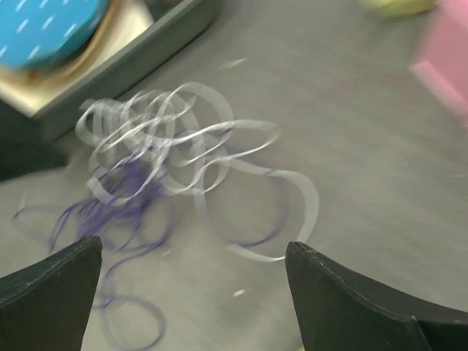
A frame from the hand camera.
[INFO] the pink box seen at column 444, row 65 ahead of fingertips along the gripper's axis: 17.3 cm.
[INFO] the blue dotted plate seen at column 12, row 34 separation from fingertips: 38.9 cm.
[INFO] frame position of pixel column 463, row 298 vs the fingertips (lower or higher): Lower.
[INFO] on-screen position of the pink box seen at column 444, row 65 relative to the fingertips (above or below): Above.
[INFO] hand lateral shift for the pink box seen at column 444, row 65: Right 19.5 cm.
